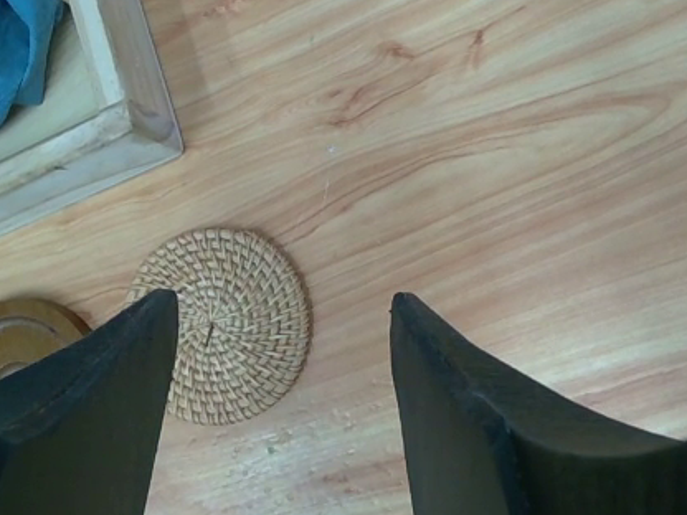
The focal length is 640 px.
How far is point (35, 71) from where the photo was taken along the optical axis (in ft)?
1.070

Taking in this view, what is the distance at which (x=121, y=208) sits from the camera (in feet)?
1.114

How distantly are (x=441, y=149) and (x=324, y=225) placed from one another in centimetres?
6.7

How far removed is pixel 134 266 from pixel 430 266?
15.4cm

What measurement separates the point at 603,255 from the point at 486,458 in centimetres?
23.9

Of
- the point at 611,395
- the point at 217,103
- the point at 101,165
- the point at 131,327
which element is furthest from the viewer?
the point at 217,103

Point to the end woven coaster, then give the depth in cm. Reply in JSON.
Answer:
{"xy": [233, 322], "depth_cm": 31.9}

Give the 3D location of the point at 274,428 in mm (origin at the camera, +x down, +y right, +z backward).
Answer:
(83, -34, -316)

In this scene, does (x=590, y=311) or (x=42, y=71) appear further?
(x=42, y=71)

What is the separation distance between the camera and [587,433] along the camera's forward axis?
2.83 inches

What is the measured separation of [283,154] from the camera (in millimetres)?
323

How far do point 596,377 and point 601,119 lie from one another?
0.115m

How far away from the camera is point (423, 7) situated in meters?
0.313

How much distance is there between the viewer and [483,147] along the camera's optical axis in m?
0.303

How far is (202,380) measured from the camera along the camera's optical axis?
32.1cm

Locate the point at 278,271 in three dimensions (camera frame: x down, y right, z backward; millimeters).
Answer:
(7, -32, -316)

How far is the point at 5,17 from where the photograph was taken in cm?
31.8

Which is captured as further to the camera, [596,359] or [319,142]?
[319,142]
